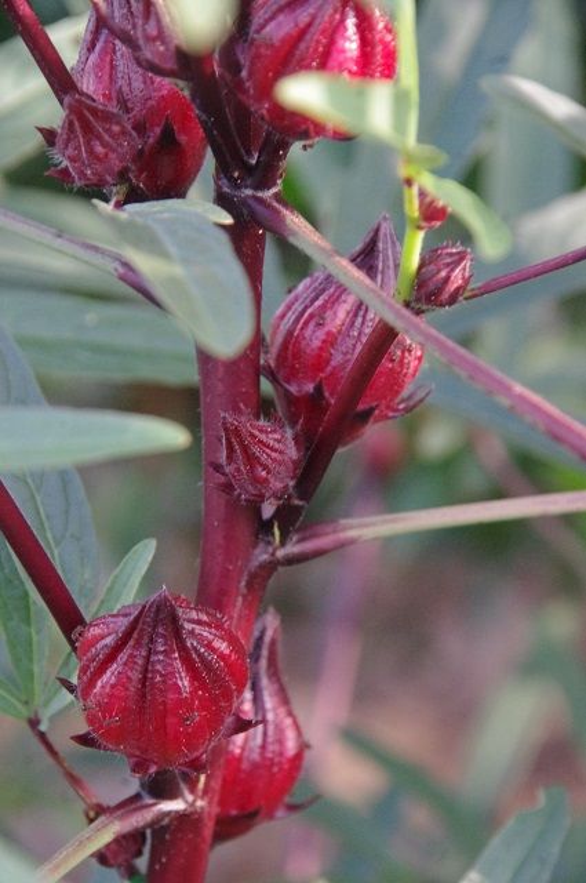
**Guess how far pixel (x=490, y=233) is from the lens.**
The depth is 12.5 in.

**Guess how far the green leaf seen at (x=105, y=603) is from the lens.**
The depth is 16.2 in.

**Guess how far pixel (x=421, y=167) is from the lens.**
The depth is 12.8 in.

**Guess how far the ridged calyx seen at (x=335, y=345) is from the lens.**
The depth is 15.6 in.

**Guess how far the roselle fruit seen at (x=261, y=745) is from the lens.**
The depth is 16.6 in.

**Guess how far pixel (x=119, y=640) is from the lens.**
The depth is 14.8 in.

